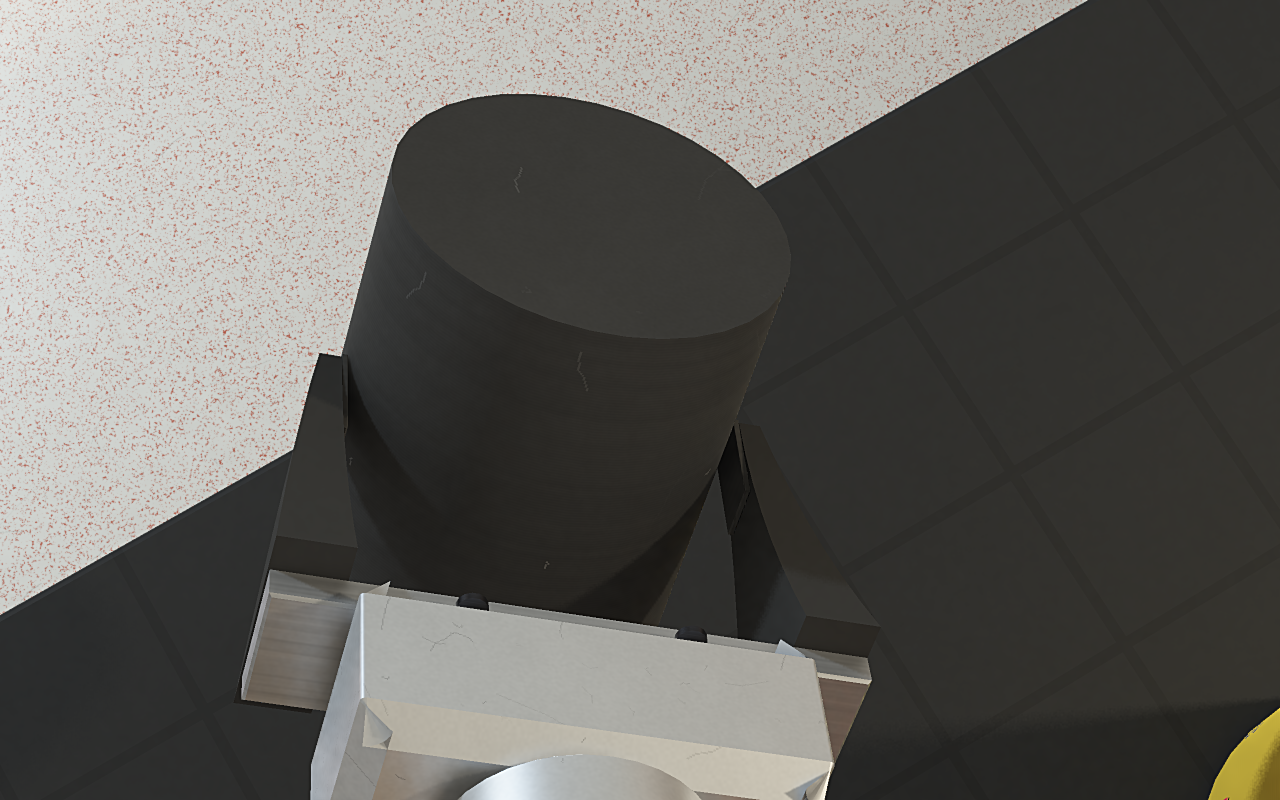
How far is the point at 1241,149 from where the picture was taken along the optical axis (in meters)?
0.632

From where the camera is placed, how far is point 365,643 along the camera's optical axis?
393 millimetres

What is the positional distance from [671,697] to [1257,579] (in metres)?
0.241

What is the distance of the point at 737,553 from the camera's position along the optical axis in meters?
0.470

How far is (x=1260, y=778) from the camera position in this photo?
0.529 metres

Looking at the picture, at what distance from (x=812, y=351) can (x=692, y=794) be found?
0.793 feet

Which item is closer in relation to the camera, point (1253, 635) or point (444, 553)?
point (444, 553)

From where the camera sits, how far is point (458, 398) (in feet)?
1.457

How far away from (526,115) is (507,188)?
2.4 centimetres

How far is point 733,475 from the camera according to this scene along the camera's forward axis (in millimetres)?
476

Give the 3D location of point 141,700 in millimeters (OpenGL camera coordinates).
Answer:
(-108, -65, -600)

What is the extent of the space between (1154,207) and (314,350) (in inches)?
30.98

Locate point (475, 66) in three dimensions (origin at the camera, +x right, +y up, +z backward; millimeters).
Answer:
(-83, 169, -1406)

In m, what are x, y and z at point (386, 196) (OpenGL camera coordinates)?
(-0.041, 0.033, -0.452)

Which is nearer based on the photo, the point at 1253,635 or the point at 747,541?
the point at 747,541

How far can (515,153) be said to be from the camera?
465 mm

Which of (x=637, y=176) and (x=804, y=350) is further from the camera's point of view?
(x=804, y=350)

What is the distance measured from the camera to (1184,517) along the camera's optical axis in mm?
609

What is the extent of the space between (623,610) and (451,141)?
0.085 metres

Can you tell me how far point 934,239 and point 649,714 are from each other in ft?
0.826

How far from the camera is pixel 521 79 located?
140.3 centimetres
